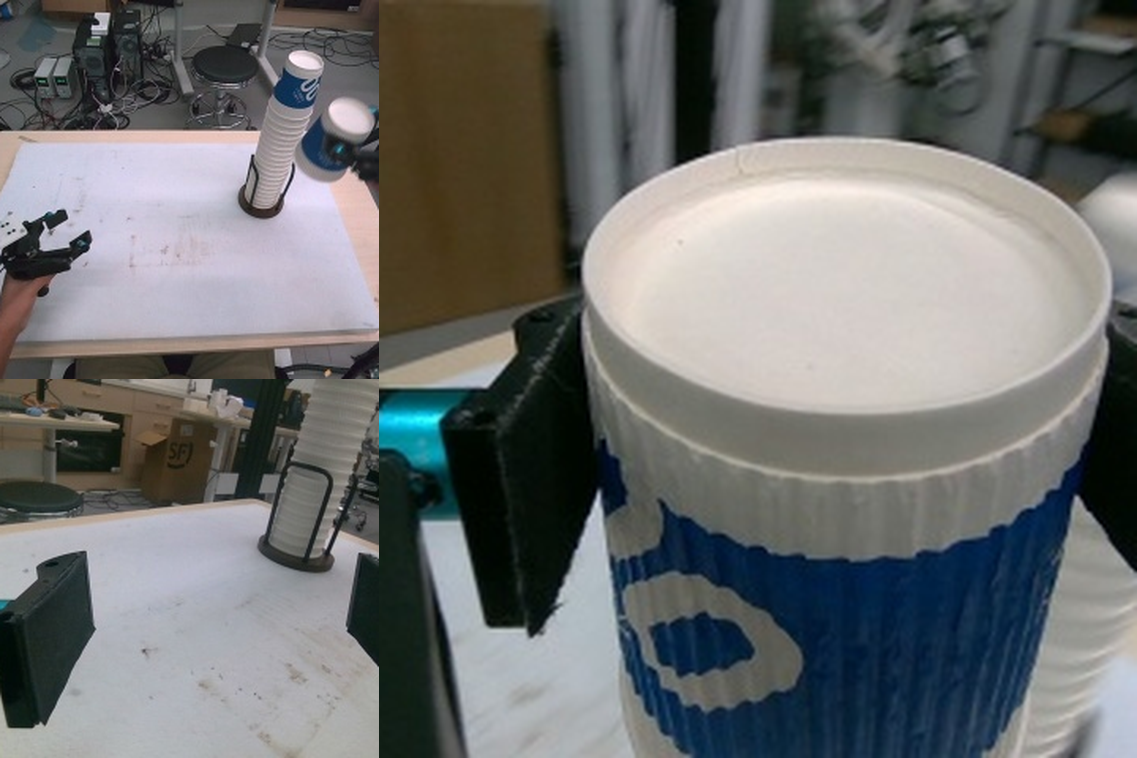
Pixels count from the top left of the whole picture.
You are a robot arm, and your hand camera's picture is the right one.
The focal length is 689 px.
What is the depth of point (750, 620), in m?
0.077
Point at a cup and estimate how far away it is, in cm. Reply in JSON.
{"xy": [847, 522], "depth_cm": 6.8}
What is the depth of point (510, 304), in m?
2.174
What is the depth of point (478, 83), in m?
1.836
